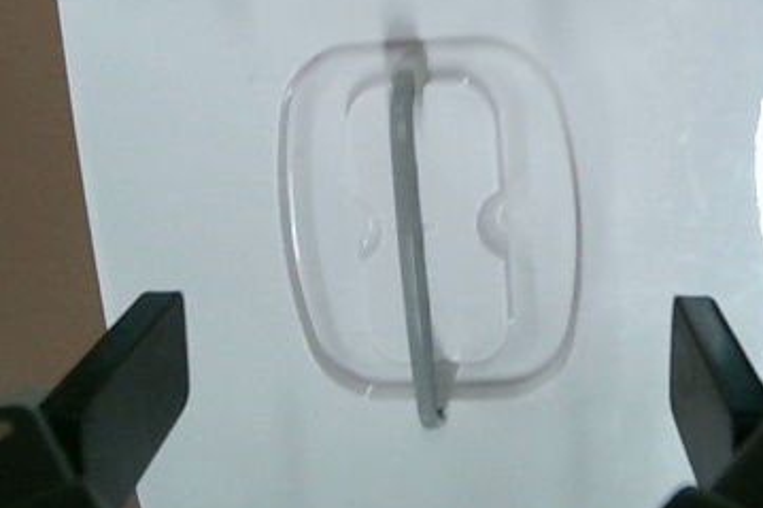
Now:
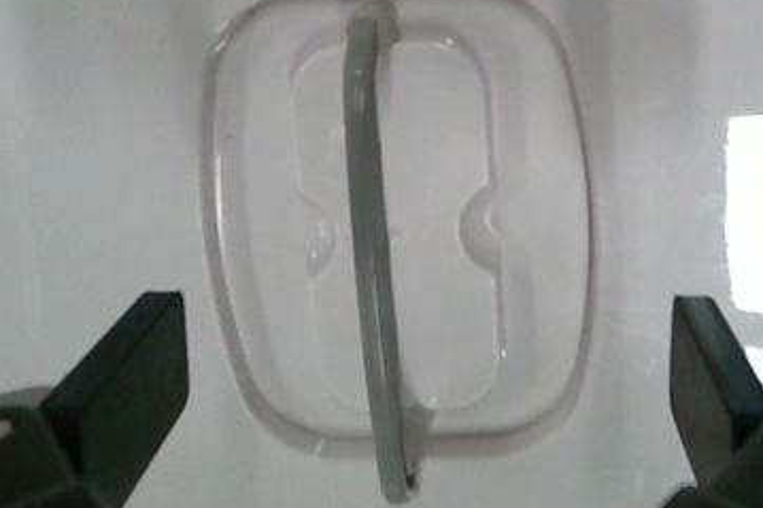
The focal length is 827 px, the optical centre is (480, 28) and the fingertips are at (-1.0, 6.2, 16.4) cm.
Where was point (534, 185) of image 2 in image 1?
[534, 191]
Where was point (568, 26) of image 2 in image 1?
[559, 71]
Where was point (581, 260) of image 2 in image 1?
[571, 249]
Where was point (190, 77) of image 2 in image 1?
[269, 110]
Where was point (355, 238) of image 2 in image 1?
[398, 232]
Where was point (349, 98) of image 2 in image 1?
[394, 129]
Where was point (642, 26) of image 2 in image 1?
[615, 72]
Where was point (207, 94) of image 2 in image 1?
[282, 122]
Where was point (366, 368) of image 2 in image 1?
[407, 330]
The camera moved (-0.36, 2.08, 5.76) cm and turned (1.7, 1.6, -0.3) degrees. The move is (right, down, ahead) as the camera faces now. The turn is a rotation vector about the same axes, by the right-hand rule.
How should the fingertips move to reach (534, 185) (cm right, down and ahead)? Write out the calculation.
Same point in image 1: (534, 191)
Lens distortion: small
With the camera's turn undone = (534, 191) rotated by (-1.7, -1.6, 0.3) degrees = (510, 217)
Disparity in y = 217 - 185 = 32 px
Pixels from centre = 217 - 28 = 189 px
Depth = (focal length * move down - pixels from centre * move ahead) / disparity = (827 * 2.08 - 189 * 5.76) / 32 = (1720.16 - 1088.64) / 32 = 631.52 / 32 = 19.7 cm
Right of the camera = (x - centre x) * depth / focal length = (534 - 480) * 19.7 / 827 = 1.3 cm
Down from the camera = (y - centre y) * depth / focal length = (185 - 28) * 19.7 / 827 = 3.7 cm
Offset = (right, down, depth) - fingertips = (1.3, 3.7, 19.7) - (-1.0, 6.2, 16.4) = (2.3, -2.5, 3.3) cm
Between the fingers? no
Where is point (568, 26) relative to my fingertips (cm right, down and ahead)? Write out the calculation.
Same point in image 1: (559, 71)
Lens distortion: small
With the camera's turn undone = (559, 71) rotated by (-1.7, -1.6, 0.3) degrees = (536, 96)
Disparity in y = 96 - 26 = 70 px
Pixels from centre = 96 - 28 = 68 px
Depth = (focal length * move down - pixels from centre * move ahead) / disparity = (827 * 2.08 - 68 * 5.76) / 70 = (1720.16 - 391.68) / 70 = 1328.48 / 70 = 19.0 cm
Right of the camera = (x - centre x) * depth / focal length = (568 - 480) * 19.0 / 827 = 2.0 cm
Down from the camera = (y - centre y) * depth / focal length = (26 - 28) * 19.0 / 827 = 0.0 cm
Offset = (right, down, depth) - fingertips = (2.0, 0.0, 19.0) - (-1.0, 6.2, 16.4) = (3.0, -6.2, 2.6) cm
Between the fingers? no
